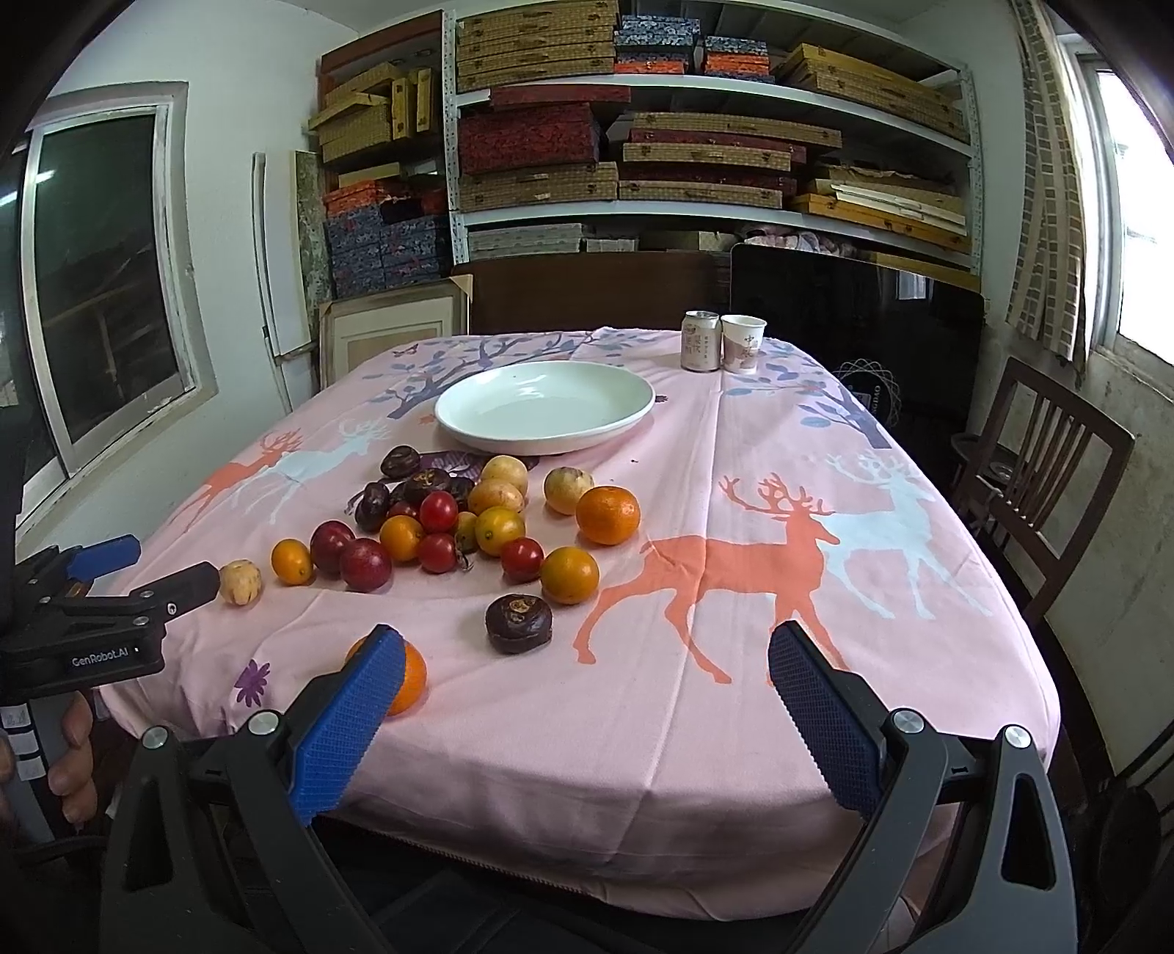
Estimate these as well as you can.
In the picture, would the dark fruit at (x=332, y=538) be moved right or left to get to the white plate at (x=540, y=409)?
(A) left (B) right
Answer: B
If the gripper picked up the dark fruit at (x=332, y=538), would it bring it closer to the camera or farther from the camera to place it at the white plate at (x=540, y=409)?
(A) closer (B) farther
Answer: B
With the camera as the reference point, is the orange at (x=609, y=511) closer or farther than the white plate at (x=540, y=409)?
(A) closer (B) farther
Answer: A
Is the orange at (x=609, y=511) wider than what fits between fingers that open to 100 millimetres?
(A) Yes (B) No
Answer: B
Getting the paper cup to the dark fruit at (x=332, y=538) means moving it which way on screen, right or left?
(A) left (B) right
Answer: A
